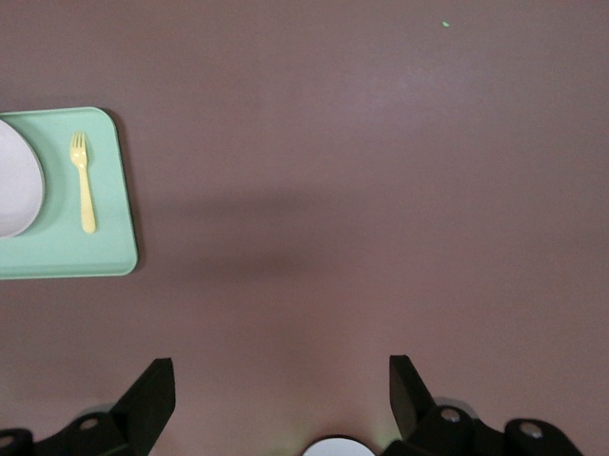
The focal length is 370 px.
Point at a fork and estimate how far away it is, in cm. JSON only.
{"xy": [83, 180], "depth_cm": 56.6}
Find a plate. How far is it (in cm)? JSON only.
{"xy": [18, 190], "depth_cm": 58.3}
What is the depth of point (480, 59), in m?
0.482
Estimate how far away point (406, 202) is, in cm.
53.7
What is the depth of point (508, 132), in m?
0.502
